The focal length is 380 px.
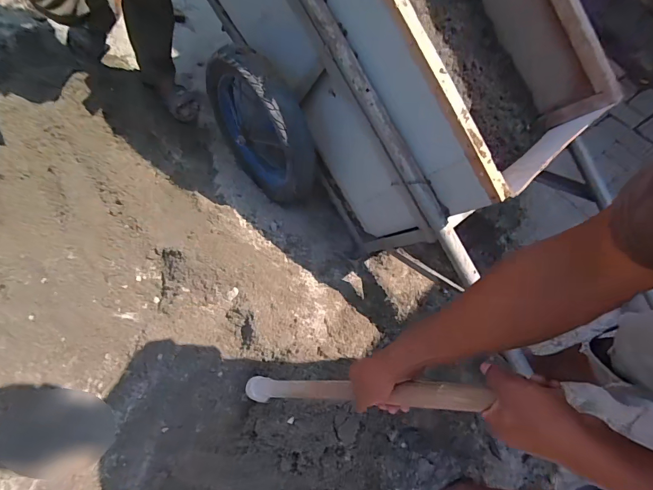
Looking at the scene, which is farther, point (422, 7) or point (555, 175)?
point (555, 175)

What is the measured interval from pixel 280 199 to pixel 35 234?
28.33 inches

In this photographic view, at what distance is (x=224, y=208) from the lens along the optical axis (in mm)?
1223

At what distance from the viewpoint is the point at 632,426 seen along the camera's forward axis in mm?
1081

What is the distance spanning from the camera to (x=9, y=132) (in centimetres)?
120.4

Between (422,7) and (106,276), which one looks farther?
(106,276)

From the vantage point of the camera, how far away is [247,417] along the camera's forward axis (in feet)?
2.95

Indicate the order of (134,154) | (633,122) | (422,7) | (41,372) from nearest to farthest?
(41,372)
(422,7)
(134,154)
(633,122)

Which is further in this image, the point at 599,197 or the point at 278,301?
the point at 599,197

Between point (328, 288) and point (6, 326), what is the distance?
2.638 feet

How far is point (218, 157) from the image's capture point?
4.498 feet

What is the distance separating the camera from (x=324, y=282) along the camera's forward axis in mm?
1190

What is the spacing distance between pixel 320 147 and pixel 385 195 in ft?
0.79

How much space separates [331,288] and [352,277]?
7.6 cm

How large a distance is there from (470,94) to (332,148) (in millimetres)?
386

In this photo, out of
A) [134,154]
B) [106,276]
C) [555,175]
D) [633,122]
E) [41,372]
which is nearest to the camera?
[41,372]

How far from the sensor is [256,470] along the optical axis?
0.85m

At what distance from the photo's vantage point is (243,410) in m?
0.92

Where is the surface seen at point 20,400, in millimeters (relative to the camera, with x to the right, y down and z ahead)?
(-665, 338, 804)

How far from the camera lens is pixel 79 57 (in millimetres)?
1377

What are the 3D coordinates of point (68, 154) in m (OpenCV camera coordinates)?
(-0.883, -0.310, 1.287)

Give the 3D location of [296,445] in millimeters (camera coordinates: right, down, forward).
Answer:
(-68, 454, 856)

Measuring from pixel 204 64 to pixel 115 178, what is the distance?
0.70 meters
